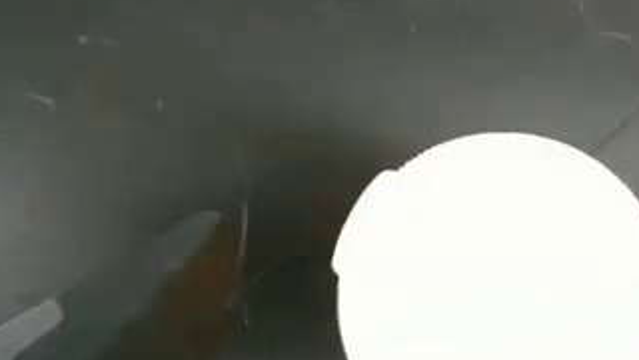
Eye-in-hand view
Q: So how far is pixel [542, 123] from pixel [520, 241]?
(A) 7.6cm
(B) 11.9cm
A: (A) 7.6cm
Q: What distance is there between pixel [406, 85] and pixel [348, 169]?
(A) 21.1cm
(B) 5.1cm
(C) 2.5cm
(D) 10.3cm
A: (C) 2.5cm
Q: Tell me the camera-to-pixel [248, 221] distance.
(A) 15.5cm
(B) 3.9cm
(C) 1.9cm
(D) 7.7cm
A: (A) 15.5cm
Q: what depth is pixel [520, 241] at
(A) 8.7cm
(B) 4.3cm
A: (A) 8.7cm
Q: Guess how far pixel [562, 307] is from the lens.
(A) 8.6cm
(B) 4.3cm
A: (A) 8.6cm
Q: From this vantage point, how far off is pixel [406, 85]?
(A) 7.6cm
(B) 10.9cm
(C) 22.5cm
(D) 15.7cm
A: (D) 15.7cm
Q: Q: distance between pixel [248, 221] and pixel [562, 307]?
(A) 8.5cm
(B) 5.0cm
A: (A) 8.5cm
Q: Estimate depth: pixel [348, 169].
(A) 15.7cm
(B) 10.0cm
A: (A) 15.7cm
